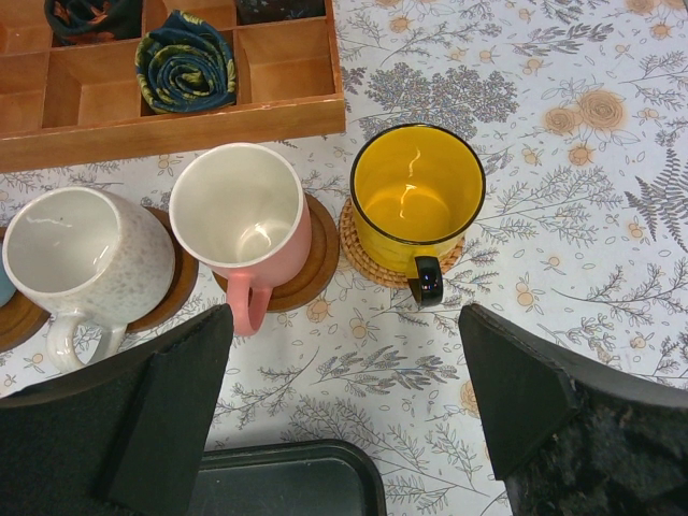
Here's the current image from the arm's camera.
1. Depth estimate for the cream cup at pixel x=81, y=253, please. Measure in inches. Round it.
13 in
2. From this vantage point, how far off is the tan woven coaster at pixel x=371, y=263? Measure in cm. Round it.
35 cm
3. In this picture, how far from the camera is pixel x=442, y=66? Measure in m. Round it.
0.41 m
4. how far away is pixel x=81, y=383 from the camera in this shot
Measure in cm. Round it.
8 cm
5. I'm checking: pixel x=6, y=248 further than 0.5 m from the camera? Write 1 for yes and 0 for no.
0
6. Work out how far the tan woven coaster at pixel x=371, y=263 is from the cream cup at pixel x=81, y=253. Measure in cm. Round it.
23 cm
